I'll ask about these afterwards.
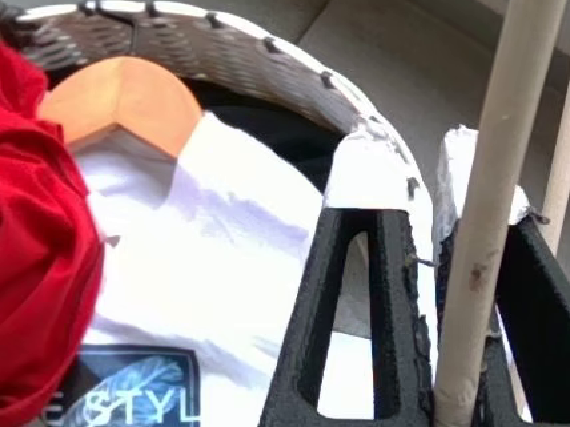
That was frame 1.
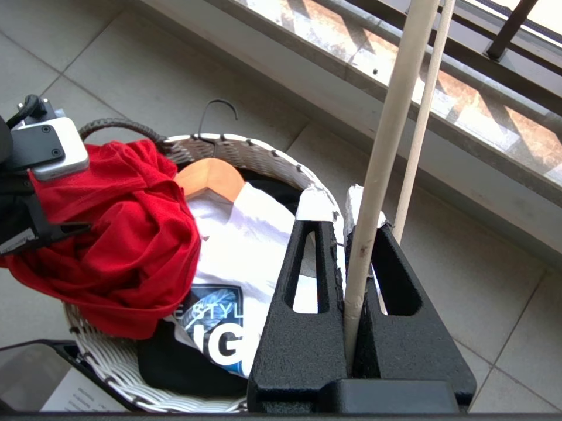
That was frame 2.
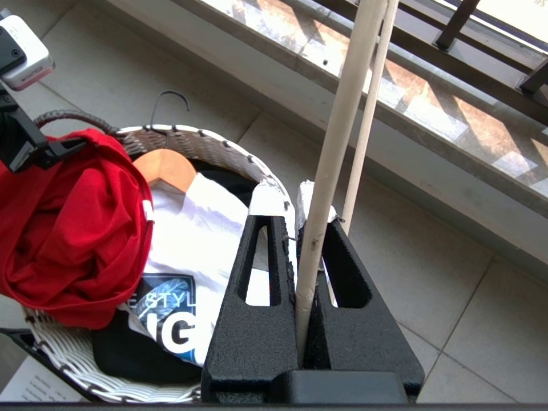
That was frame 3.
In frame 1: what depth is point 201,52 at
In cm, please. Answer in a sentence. Along the camera's viewing axis, point 201,52 is 53.0 cm out.
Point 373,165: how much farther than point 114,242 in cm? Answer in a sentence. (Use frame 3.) The depth gap between point 114,242 and the farther point 373,165 is 38.4 cm.
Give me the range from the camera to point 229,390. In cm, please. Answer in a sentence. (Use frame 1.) Point 229,390 lies at roughly 44.9 cm from the camera.
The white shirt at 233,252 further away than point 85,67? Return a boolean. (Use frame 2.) false
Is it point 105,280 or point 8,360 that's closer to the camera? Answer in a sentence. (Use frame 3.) Comparing how far point 105,280 and point 8,360 are from the camera, the nearer is point 105,280.
